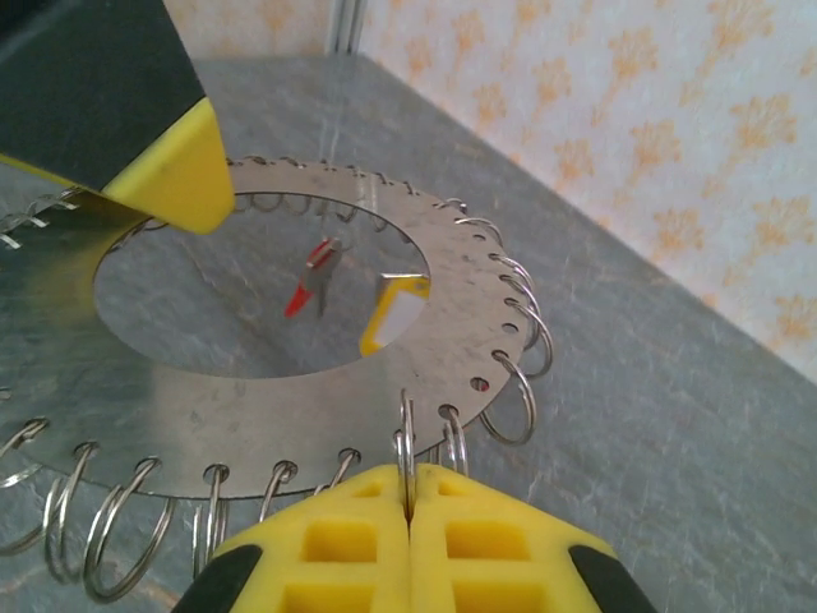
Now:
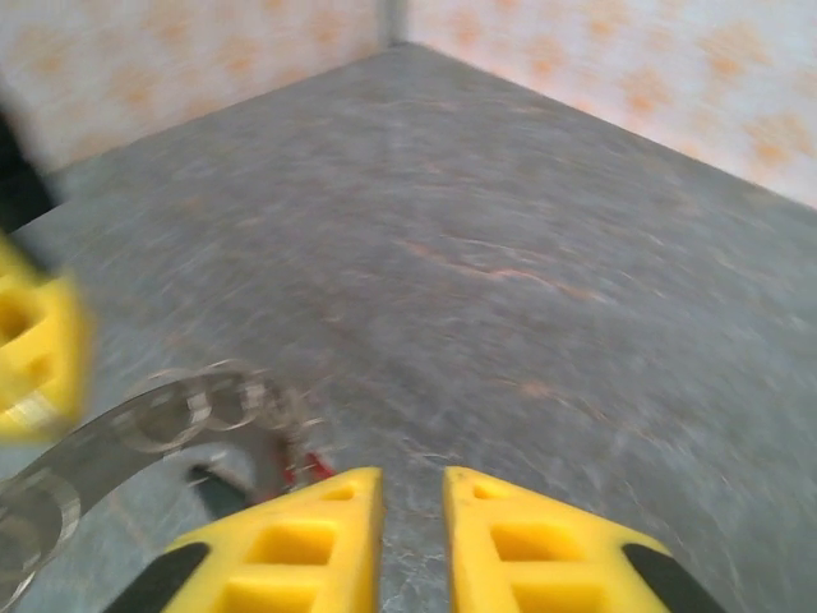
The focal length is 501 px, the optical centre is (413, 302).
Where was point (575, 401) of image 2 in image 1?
[492, 443]
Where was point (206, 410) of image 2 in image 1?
moved
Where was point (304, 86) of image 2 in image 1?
[243, 62]
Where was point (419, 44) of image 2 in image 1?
[367, 57]
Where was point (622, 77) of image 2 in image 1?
[558, 142]
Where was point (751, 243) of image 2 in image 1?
[650, 317]
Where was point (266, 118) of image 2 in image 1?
hidden
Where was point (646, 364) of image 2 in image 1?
[559, 415]
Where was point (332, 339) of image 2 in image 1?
[243, 338]
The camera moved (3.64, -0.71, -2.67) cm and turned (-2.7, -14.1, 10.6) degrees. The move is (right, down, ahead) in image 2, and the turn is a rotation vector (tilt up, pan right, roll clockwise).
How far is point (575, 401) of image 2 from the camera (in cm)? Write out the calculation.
In image 1: (492, 443)
Lens distortion: small
Without the rotation = (492, 443) rotated by (2.7, 14.1, -10.6) degrees = (649, 398)
Shift in x = 649 − 575 = 74 px
Pixels from centre = 649 − 413 = 236 px
Depth = (focal length × move right − pixels from centre × move ahead) ÷ shift = (501 × 3.64 − 236 × (-2.67)) ÷ 74 = (1823.64 − (-630.12)) ÷ 74 = 2453.76 ÷ 74 = 33.2 cm
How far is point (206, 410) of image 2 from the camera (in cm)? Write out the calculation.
In image 1: it moved, so can't triangulate
Estimated depth ≈ 15.6 cm
